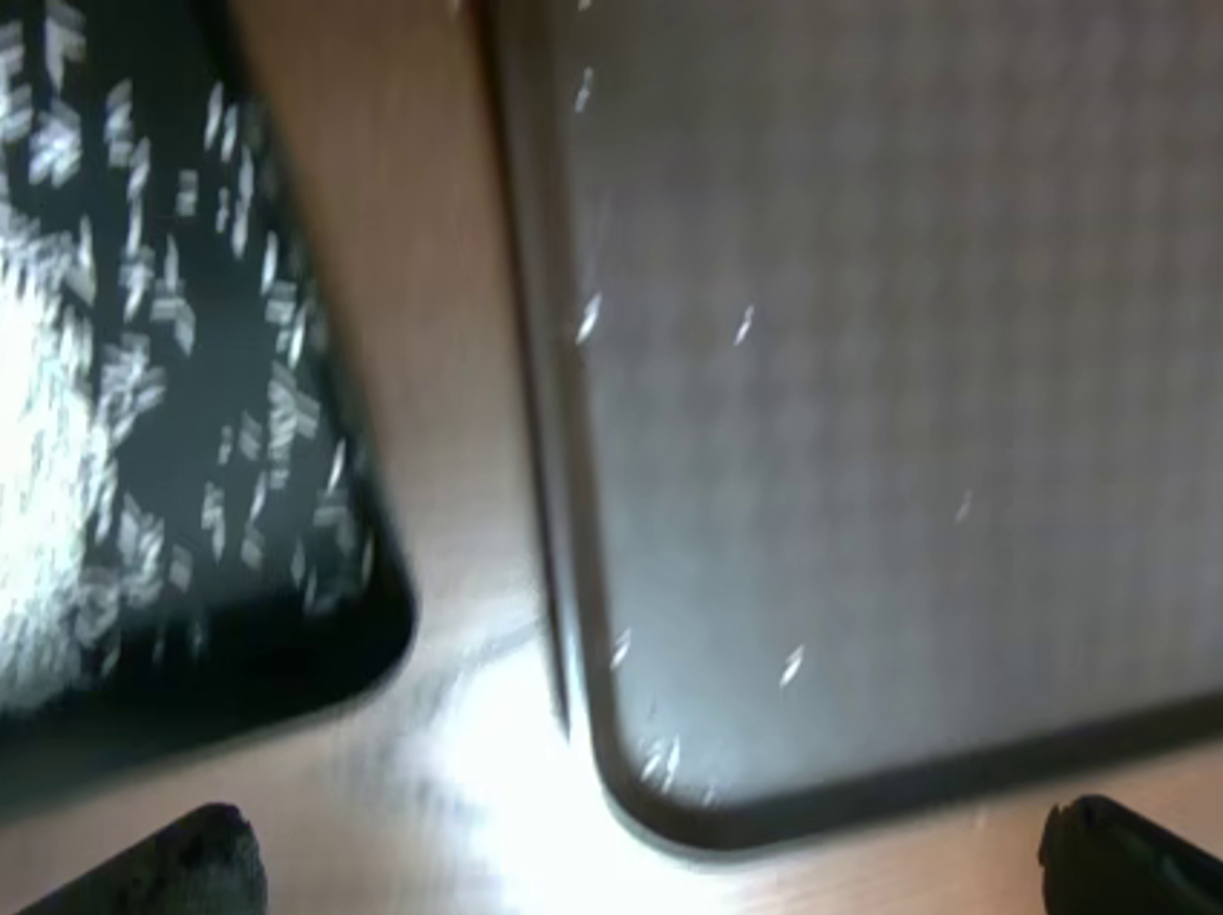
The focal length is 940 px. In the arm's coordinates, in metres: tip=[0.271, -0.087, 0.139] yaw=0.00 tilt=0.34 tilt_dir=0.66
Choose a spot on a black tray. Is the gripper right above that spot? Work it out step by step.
Black tray: at (1014, 277)
Spot straight below the gripper: (479, 508)
Gap right in the image ≈ 0.147 m
Gap up in the image ≈ 0.059 m
Image right, in the arm's axes = (cos(yaw), sin(yaw)) = (cos(0.00), sin(0.00)) = (1.000, 0.000)
Image up, in the arm's axes = (-sin(yaw), cos(yaw)) = (0.000, 1.000)
Move = gap right × image right + gap up × image up = 0.147 × (1.000, 0.000) + 0.059 × (0.000, 1.000) = (0.147, 0.059) m
Target = tip + move = (0.271, -0.087) + (0.147, 0.059) = (0.418, -0.028) m
Distance to move = √(0.147² + 0.059²) = 0.158 m
Lined up (within 0.02 m)? 0.158 ≥ 0.02, so no
